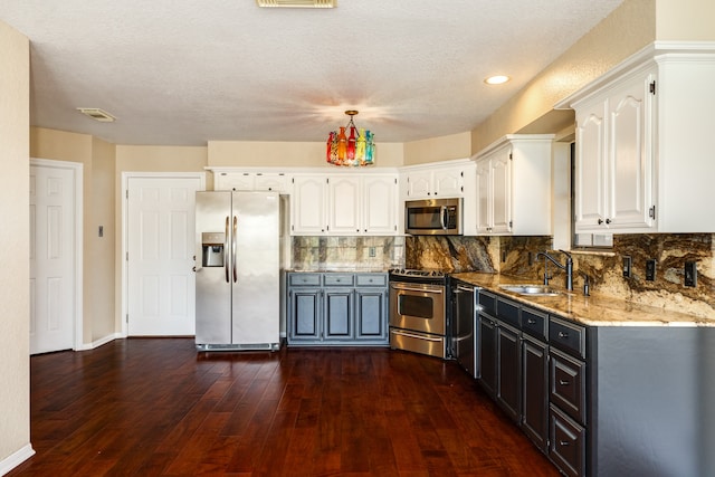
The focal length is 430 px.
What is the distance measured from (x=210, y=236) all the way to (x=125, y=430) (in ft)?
7.21

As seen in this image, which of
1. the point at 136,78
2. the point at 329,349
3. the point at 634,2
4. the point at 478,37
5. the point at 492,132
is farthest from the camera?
the point at 329,349

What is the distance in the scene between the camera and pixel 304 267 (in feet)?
17.5

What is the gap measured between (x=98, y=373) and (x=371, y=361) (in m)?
2.55

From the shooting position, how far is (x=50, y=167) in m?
4.62

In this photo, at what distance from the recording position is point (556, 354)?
2.25 m

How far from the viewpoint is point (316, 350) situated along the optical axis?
480 cm

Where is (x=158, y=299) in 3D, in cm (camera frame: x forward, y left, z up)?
(540, 248, -77)

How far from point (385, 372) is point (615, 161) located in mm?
2639

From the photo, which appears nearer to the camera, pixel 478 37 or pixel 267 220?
pixel 478 37

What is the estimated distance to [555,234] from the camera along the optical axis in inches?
138

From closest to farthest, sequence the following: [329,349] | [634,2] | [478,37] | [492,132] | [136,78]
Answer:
[634,2] < [478,37] < [136,78] < [492,132] < [329,349]

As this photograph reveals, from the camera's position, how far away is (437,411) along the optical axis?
10.2 feet

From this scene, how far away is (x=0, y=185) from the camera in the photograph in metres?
2.31

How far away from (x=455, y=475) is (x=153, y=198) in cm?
470

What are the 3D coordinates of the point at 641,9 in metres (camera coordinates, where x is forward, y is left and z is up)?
(2.02, -1.32, 1.06)

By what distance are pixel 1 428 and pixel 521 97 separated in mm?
3962

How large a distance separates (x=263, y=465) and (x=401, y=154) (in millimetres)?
3775

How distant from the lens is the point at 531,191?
3.54m

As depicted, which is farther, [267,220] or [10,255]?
[267,220]

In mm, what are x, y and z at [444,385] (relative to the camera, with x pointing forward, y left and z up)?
(3639, -726, -1237)

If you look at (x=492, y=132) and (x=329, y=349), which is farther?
(x=329, y=349)

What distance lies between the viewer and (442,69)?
3.00m
